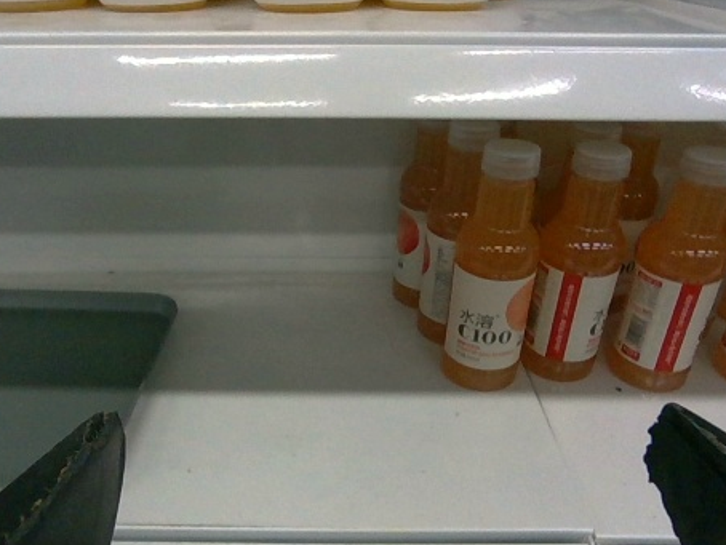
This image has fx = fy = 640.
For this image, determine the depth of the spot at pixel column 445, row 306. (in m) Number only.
0.559
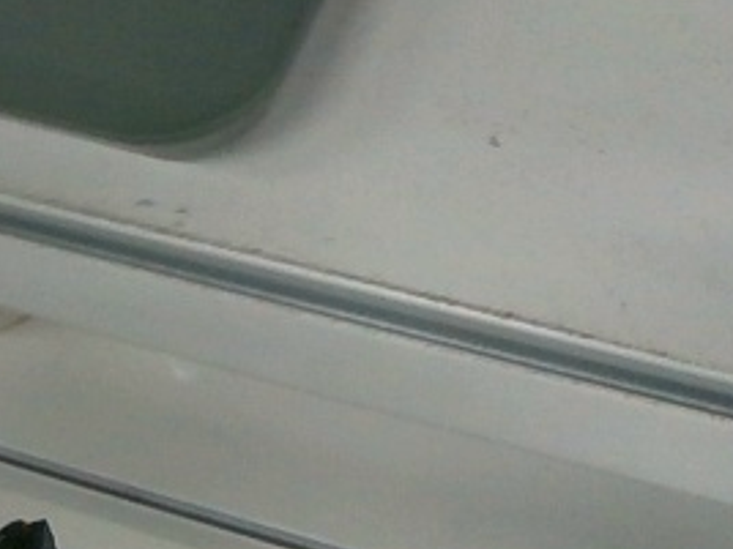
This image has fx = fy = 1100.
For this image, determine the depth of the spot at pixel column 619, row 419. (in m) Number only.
0.240
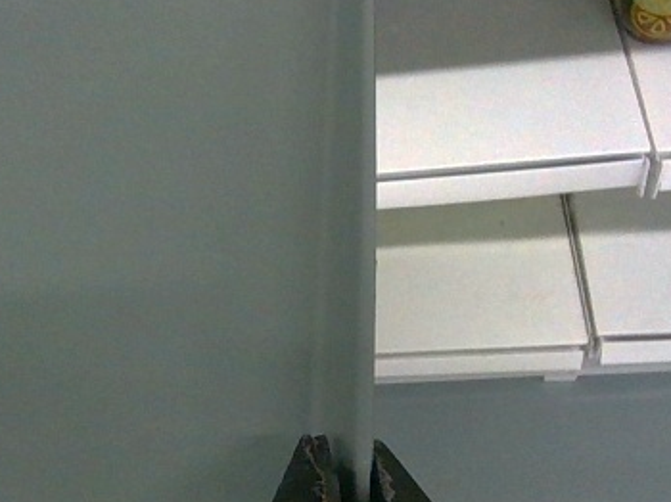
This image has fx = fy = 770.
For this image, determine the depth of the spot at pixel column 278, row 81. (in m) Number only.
0.145
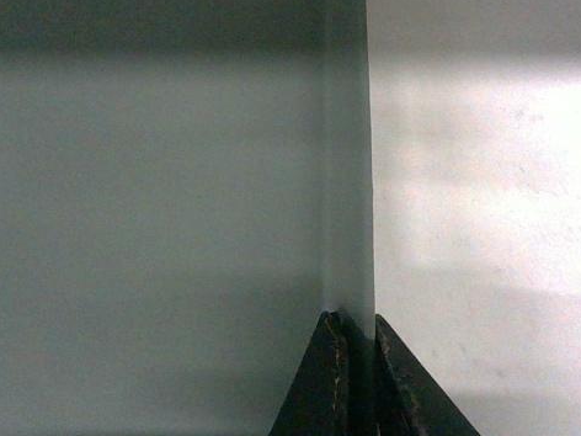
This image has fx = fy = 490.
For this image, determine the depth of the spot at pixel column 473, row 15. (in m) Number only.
0.145
